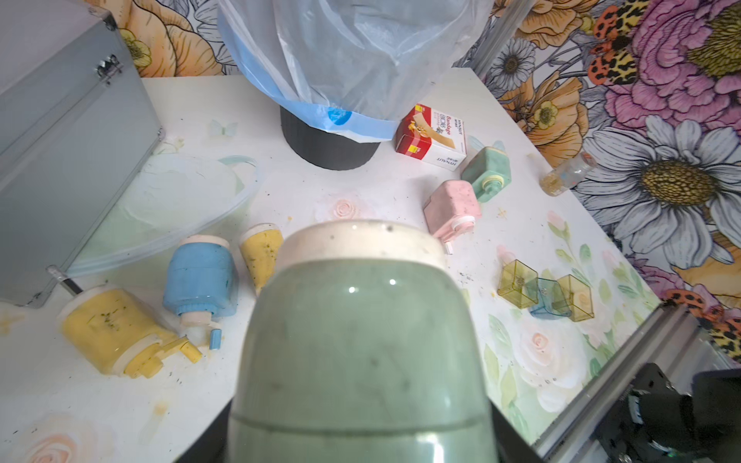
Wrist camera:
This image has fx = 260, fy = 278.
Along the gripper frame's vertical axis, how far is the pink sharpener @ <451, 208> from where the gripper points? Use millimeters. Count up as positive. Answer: -71
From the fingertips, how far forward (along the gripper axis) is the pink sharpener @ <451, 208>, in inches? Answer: 11.9
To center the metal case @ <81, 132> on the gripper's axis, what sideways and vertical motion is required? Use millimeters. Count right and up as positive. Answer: -289, 46
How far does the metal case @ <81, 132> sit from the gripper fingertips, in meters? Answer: 0.363
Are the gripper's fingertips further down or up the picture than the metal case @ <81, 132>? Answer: down
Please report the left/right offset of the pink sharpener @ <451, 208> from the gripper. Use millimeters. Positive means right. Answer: 137
